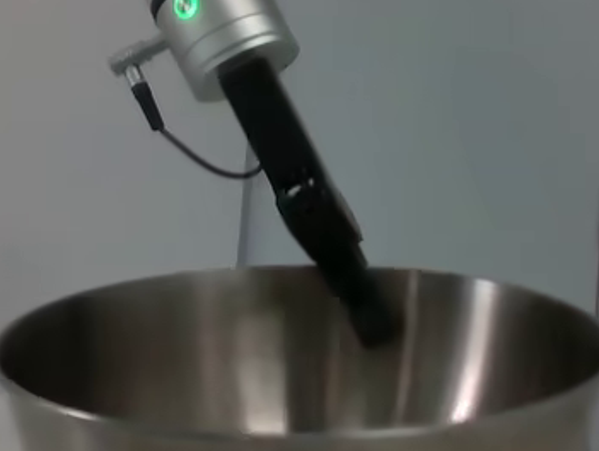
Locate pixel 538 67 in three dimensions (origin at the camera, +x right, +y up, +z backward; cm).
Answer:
(17.1, 11.3, -73.2)

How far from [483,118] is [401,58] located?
9.9cm

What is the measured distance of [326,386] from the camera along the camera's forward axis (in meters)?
0.47

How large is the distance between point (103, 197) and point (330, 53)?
0.23 meters

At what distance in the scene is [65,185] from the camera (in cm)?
84.8

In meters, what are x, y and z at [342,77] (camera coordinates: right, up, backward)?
(0.036, 0.126, -0.879)

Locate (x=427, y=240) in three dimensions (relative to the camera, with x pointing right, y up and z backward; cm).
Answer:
(10.0, -1.1, -80.6)

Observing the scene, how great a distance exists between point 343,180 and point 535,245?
201 mm

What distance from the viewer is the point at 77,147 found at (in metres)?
0.85

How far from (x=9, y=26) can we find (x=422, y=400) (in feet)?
1.66

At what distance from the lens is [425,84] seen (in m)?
0.81

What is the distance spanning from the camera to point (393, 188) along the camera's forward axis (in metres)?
0.83

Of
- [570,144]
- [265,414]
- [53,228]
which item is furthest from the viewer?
[53,228]

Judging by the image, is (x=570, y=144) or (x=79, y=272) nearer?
(x=570, y=144)

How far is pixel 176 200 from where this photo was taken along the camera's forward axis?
90.9 cm

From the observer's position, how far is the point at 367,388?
462mm

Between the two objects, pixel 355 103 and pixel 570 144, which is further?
pixel 355 103

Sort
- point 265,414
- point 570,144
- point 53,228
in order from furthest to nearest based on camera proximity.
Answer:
point 53,228 > point 570,144 > point 265,414

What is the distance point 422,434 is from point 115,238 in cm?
64.4

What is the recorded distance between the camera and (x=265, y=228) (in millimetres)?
942

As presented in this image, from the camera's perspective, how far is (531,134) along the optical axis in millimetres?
735

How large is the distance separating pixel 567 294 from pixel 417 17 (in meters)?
0.25
